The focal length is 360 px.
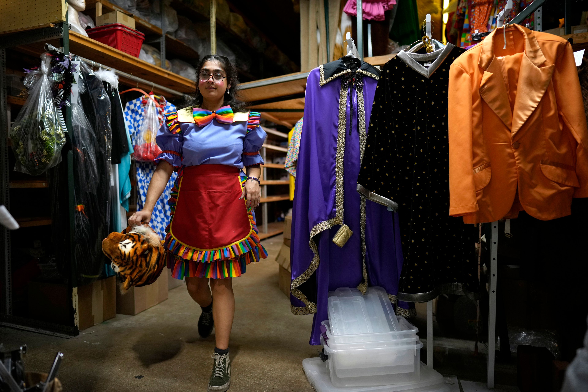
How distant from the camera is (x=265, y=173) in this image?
6184 millimetres

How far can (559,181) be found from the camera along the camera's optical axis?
1.35 m

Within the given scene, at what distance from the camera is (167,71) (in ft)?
10.7

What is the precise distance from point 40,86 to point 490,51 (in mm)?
2387

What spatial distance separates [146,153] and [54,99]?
0.79m

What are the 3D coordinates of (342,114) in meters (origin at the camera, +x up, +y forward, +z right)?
(0.40, 1.74, 0.24)

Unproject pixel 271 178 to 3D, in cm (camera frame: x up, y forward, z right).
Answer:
(35, 716, -46)

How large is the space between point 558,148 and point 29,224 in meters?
3.02

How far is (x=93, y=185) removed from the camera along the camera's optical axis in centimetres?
235

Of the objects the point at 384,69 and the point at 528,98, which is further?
the point at 384,69

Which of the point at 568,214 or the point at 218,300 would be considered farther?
the point at 218,300

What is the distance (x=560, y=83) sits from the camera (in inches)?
55.1

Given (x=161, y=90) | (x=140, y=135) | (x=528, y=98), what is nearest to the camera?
(x=528, y=98)

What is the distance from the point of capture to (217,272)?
5.71 ft

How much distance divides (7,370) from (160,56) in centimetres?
328

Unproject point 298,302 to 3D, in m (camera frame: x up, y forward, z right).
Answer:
(-0.53, 1.78, 0.02)

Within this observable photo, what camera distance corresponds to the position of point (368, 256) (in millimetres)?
1777

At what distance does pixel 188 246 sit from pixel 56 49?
5.05 ft

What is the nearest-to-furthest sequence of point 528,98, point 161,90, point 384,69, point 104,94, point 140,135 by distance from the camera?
point 528,98 → point 384,69 → point 104,94 → point 140,135 → point 161,90

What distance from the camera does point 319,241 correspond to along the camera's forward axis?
1.72 metres

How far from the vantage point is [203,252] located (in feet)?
5.70

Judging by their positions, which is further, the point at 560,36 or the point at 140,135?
the point at 140,135

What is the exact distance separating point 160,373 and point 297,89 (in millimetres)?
2692
